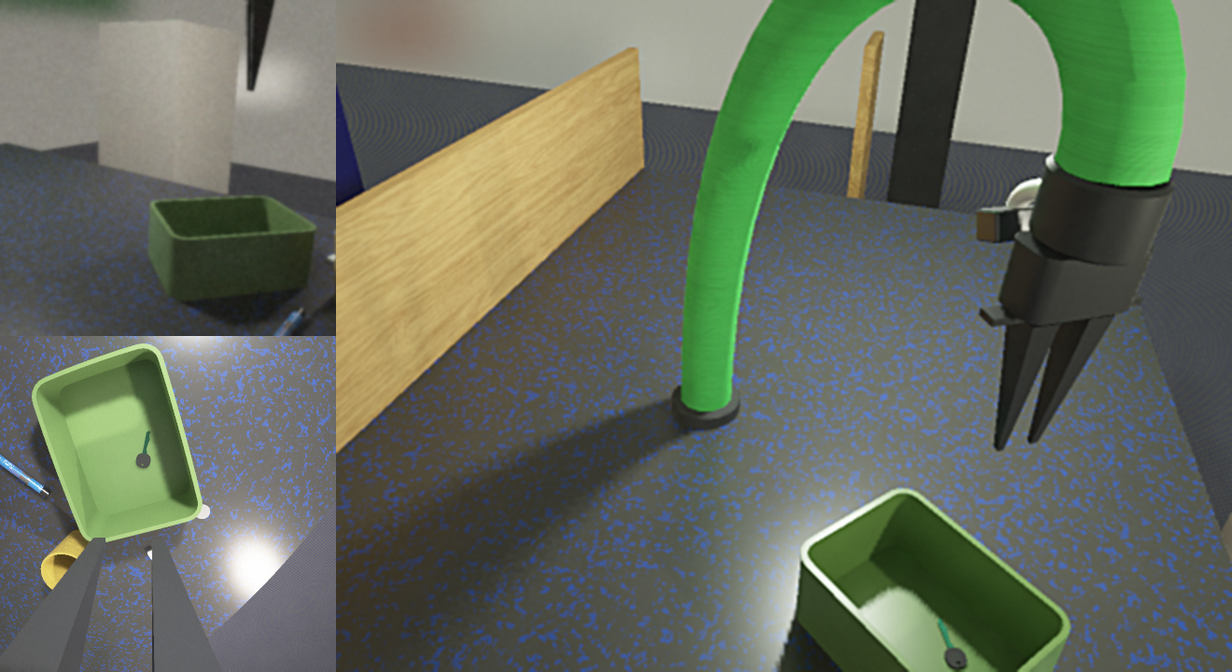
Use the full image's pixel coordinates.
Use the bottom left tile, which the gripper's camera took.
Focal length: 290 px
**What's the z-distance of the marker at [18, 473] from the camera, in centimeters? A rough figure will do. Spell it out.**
Thirty-eight centimetres

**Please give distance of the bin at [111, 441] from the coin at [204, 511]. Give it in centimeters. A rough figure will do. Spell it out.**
Seventeen centimetres

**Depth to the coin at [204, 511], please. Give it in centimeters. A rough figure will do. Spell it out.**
Forty-three centimetres

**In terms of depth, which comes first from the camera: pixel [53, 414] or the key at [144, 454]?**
Pixel [53, 414]

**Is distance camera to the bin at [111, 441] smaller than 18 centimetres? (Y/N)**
N

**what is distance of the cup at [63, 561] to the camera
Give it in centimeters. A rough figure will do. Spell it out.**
Forty-one centimetres

